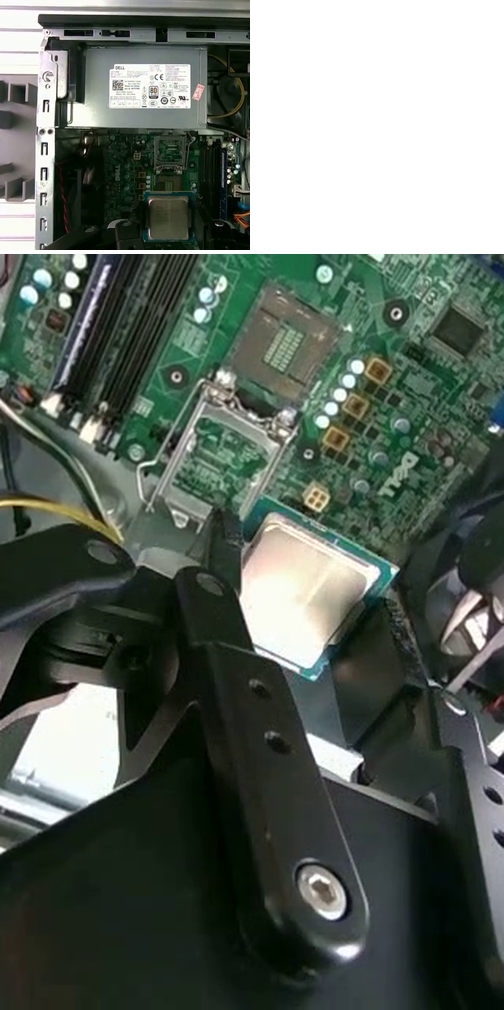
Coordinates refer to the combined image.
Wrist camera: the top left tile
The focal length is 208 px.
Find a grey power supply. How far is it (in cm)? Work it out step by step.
Position in the image: (144, 85)
Endpoints: (85, 85), (202, 87)
Span in pixels = √((202 - 85)² + (87 - 85)²) = 117 px
Actual span ≈ 11.1 cm
Depth = focal length · actual span / span in pixels = 208 · 11.1 / 117 = 19.7 cm
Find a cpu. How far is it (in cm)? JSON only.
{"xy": [167, 217], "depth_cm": 15.1}
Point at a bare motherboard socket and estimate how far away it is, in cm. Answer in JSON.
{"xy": [166, 184], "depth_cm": 33.5}
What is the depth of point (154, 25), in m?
0.187
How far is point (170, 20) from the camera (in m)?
0.185
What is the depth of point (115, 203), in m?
0.336
